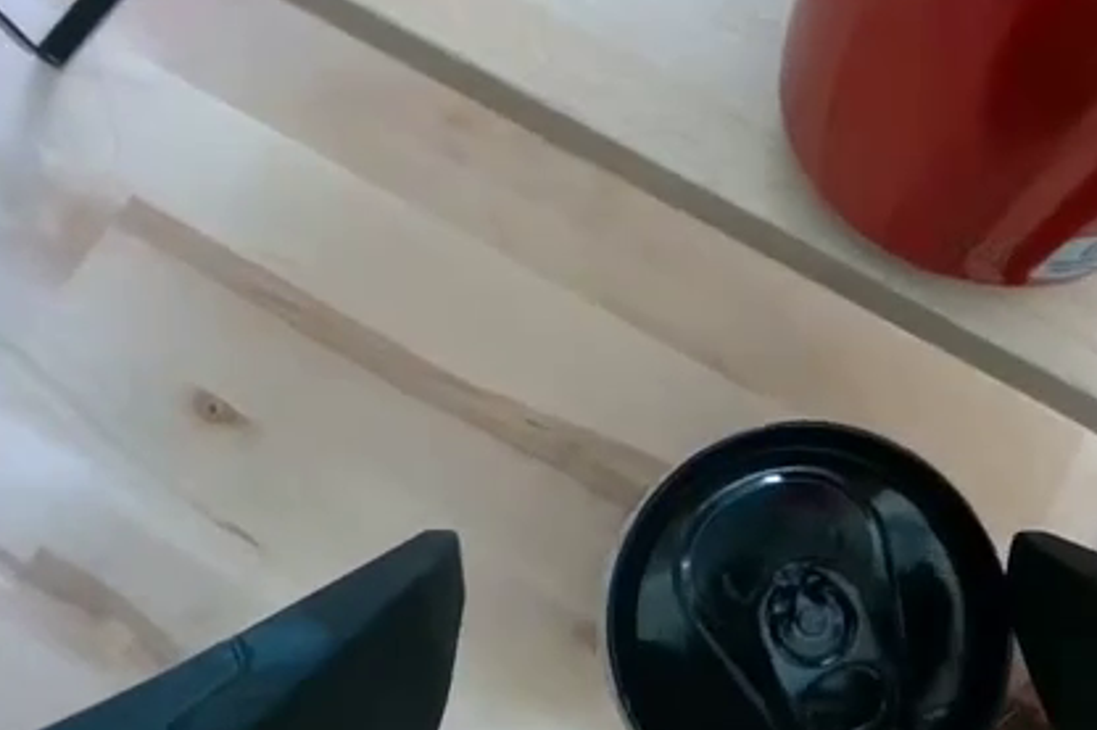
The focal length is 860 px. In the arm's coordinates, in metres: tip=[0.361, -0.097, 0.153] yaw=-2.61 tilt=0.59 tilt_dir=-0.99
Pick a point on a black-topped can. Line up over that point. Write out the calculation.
Black-topped can: pixel (805, 625)
Going straight down, the gripper lands at: (754, 577)
Error right in the picture ≈ 0.007 m
Error up in the picture ≈ -0.006 m
Picture right, in the arm's axes = (cos(yaw), sin(yaw)) = (cos(-2.61), sin(-2.61)) = (-0.862, -0.507)
Picture up, in the arm's axes = (-sin(yaw), cos(yaw)) = (0.507, -0.862)
Move = error right * picture right + error up * picture up = 0.007 * (-0.862, -0.507) + (-0.006) * (0.507, -0.862) = (-0.009, 0.002) m
Goal = tip + move = (0.361, -0.097) + (-0.009, 0.002) = (0.352, -0.095) m
Distance to move = sqrt((-0.009)^2 + 0.002^2) = 0.009 m
Lined up already (within 0.02 m)? 0.009 < 0.02, so yes
